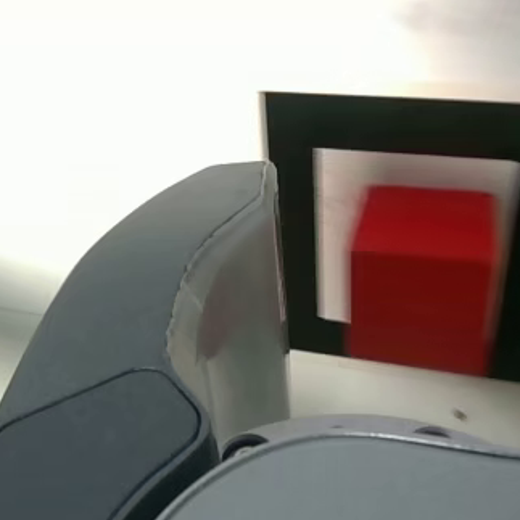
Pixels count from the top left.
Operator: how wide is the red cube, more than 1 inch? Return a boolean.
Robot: True
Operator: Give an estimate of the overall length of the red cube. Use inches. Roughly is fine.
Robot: Roughly 2 inches at its longest.
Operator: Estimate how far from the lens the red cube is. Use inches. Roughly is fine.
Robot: The depth is 7 inches.
